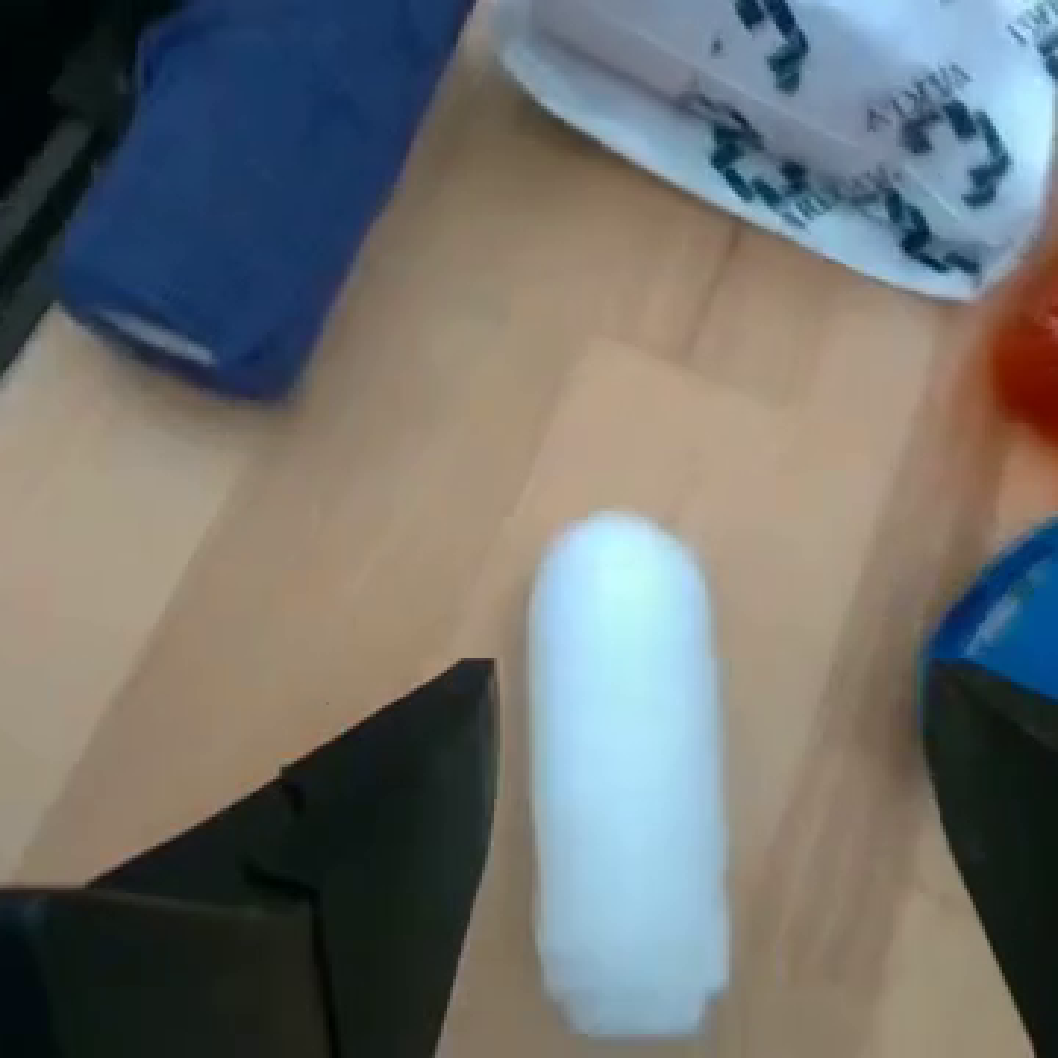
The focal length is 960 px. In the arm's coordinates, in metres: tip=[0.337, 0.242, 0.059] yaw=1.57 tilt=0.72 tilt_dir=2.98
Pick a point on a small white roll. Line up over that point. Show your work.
Small white roll: at (621, 642)
Going straight down, the gripper lands at: (648, 740)
Offset right in the picture ~ -0.005 m
Offset up in the picture ~ 0.015 m
Picture right, in the arm's axes = (cos(yaw), sin(yaw)) = (cos(1.57), sin(1.57)) = (0.001, 1.000)
Picture up, in the arm's axes = (-sin(yaw), cos(yaw)) = (-1.000, 0.001)
Move = offset right * picture right + offset up * picture up = -0.005 * (0.001, 1.000) + 0.015 * (-1.000, 0.001) = (-0.015, -0.005) m
Target = tip + move = (0.337, 0.242) + (-0.015, -0.005) = (0.322, 0.237) m
Length of the move = sqrt((-0.015)**2 + (-0.005)**2) = 0.016 m
Lined up before moving (within 0.02 m)? 0.016 < 0.02, so yes
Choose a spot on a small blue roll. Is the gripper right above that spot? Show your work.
Small blue roll: at (236, 201)
Going straight down, the gripper lands at: (648, 740)
Offset right in the picture ~ -0.070 m
Offset up in the picture ~ 0.084 m
Picture right, in the arm's axes = (cos(yaw), sin(yaw)) = (cos(1.57), sin(1.57)) = (0.001, 1.000)
Picture up, in the arm's axes = (-sin(yaw), cos(yaw)) = (-1.000, 0.001)
Move = offset right * picture right + offset up * picture up = -0.070 * (0.001, 1.000) + 0.084 * (-1.000, 0.001) = (-0.084, -0.070) m
Target = tip + move = (0.337, 0.242) + (-0.084, -0.070) = (0.253, 0.172) m
Length of the move = sqrt((-0.084)**2 + (-0.070)**2) = 0.109 m
Lined up (within 0.02 m)? 0.109 >= 0.02, so no
